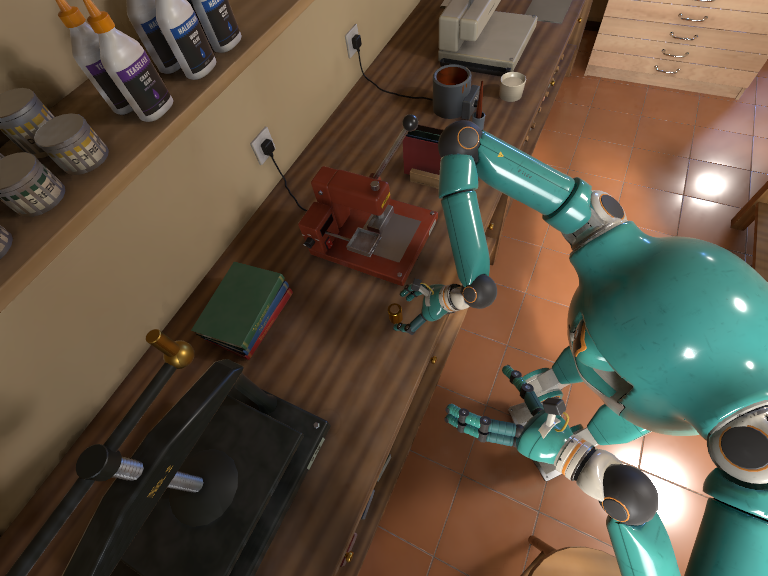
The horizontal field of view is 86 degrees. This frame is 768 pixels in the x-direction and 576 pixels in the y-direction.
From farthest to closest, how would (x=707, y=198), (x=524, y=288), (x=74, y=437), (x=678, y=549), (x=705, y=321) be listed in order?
(x=707, y=198) → (x=524, y=288) → (x=678, y=549) → (x=74, y=437) → (x=705, y=321)

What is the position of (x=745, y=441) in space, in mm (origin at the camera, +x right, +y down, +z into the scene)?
(531, 225, 606)

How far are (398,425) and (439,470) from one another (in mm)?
865

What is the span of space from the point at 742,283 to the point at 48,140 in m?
1.084

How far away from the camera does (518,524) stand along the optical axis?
1.545 m

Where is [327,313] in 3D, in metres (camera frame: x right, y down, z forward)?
(-0.151, 0.068, 1.106)

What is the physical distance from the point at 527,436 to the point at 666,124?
9.044 feet

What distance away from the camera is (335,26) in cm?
141.6

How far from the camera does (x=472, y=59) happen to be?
1577mm

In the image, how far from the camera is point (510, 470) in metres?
1.641

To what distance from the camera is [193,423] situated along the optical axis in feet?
2.237

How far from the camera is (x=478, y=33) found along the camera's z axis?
1513mm

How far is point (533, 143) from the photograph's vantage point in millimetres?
2261

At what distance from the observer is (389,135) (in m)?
1.451

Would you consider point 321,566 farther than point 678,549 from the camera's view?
No

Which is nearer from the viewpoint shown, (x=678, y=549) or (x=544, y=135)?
(x=678, y=549)

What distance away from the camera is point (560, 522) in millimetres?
1535

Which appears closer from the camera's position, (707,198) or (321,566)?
(321,566)

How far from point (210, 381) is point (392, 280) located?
54.4cm

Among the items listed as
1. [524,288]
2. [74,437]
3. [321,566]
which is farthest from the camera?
[524,288]

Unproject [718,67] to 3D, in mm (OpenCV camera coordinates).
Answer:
(2007, -1323, 2477)

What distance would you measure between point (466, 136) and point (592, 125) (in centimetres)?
226.9

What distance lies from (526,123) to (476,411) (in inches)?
45.44
